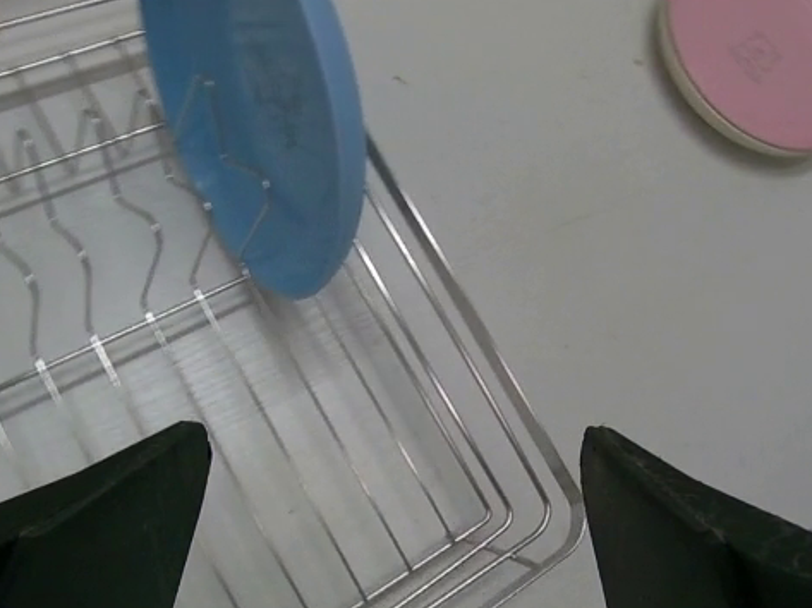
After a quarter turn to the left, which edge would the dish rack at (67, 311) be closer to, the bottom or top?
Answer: bottom
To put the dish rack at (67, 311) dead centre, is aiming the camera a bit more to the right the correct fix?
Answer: no
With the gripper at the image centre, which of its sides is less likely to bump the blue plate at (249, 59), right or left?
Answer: right
